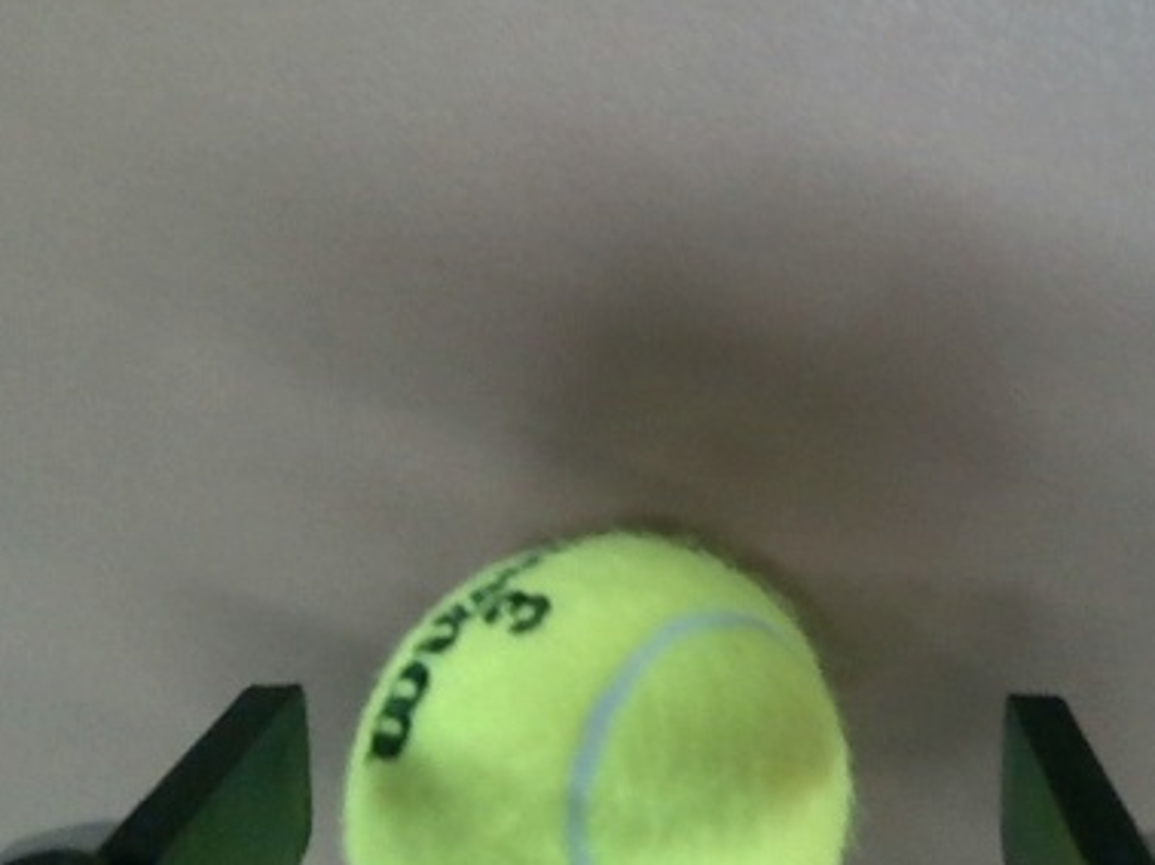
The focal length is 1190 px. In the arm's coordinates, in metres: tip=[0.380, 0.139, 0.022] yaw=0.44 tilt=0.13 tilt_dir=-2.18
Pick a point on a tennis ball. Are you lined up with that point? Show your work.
Tennis ball: at (600, 777)
Going straight down, the gripper lands at: (666, 722)
Error right in the image ≈ -0.001 m
Error up in the image ≈ 0.012 m, after correcting for the viewing angle (in raw pixels, the point is below the landing spot)
Image right, in the arm's axes = (cos(yaw), sin(yaw)) = (cos(0.44), sin(0.44)) = (0.905, 0.426)
Image up, in the arm's axes = (-sin(yaw), cos(yaw)) = (-0.426, 0.905)
Move = error right * image right + error up * image up = -0.001 * (0.905, 0.426) + 0.012 * (-0.426, 0.905) = (-0.006, 0.010) m
New position = tip + move = (0.380, 0.139) + (-0.006, 0.010) = (0.374, 0.149) m
Distance to move = sqrt((-0.006)^2 + 0.010^2) = 0.012 m
Lined up (within 0.02 m)? 0.012 < 0.02, so yes
